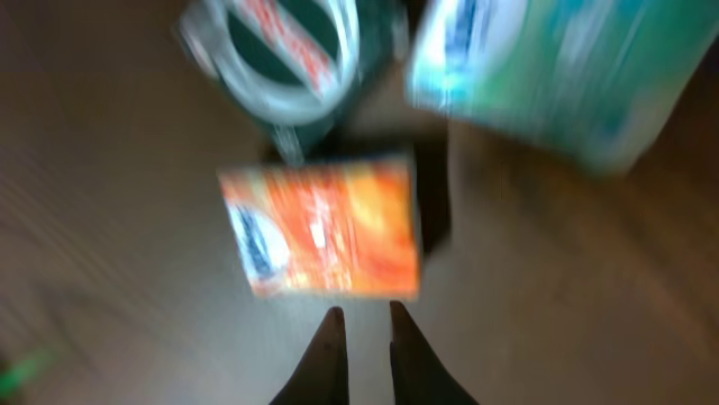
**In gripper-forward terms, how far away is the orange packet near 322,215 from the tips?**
5 centimetres

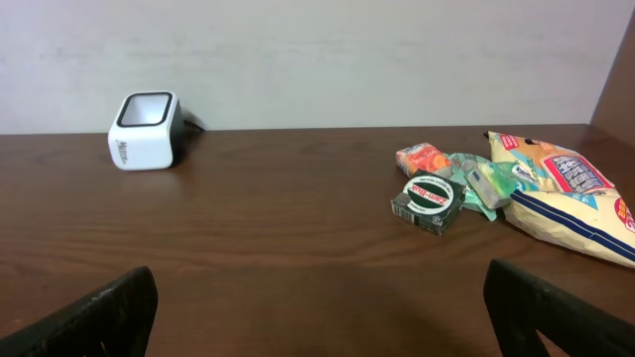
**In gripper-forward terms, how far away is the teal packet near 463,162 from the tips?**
33 centimetres

